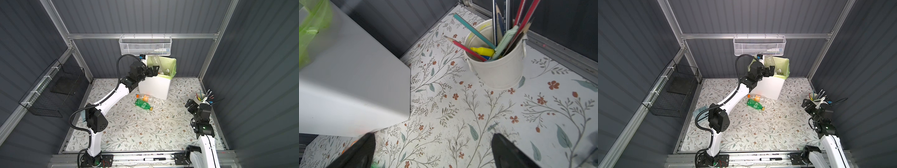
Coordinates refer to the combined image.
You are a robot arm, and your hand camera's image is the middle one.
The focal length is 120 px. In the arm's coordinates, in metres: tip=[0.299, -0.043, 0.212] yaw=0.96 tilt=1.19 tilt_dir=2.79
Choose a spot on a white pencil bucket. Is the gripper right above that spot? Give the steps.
White pencil bucket: pixel (496, 66)
Going straight down, the gripper lands at: (488, 155)
Offset right in the picture ≈ 0.066 m
Offset up in the picture ≈ 0.107 m
Picture right, in the arm's axes = (cos(yaw), sin(yaw)) = (cos(0.96), sin(0.96)) = (0.574, 0.819)
Picture up, in the arm's axes = (-sin(yaw), cos(yaw)) = (-0.819, 0.574)
Move = offset right · picture right + offset up · picture up = 0.066 · (0.574, 0.819) + 0.107 · (-0.819, 0.574) = (-0.050, 0.115) m
Goal = tip + move = (0.299, -0.043) + (-0.050, 0.115) = (0.249, 0.072) m
Distance to move = √((-0.050)² + 0.115²) = 0.125 m
Lined up (within 0.02 m)? 0.125 ≥ 0.02, so no
